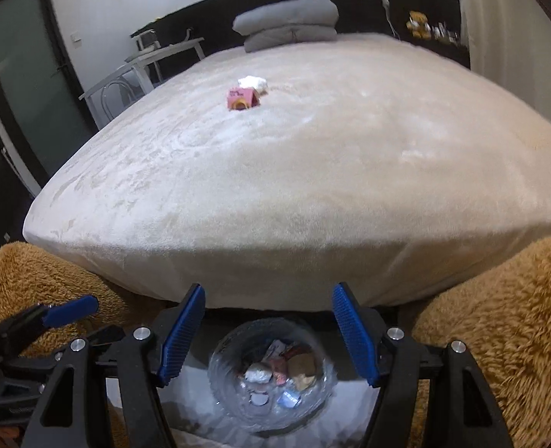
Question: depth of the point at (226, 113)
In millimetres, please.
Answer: approximately 382 mm

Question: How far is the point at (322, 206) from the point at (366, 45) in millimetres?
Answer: approximately 1149 mm

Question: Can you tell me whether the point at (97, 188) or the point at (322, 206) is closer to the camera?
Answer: the point at (322, 206)

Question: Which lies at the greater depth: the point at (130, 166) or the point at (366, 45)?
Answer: the point at (366, 45)

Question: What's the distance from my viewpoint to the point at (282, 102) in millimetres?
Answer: approximately 354 mm

